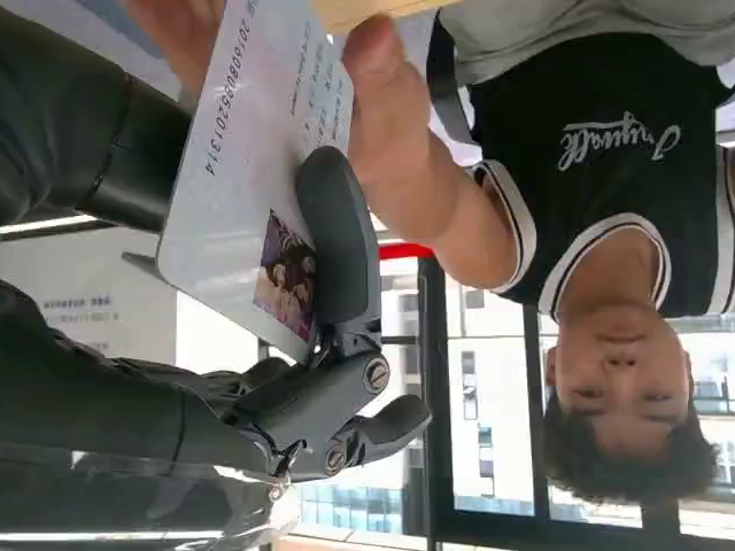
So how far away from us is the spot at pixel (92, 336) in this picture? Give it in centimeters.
About 335.8 centimeters.
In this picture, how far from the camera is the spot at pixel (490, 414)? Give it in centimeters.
It's about 361.9 centimeters away.
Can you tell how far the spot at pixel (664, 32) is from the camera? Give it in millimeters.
818 millimeters, roughly.
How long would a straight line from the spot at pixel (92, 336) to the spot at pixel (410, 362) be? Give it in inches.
Around 91.0 inches.
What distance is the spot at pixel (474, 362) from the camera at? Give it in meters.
That's 3.722 meters.
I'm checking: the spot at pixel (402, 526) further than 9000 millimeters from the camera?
no
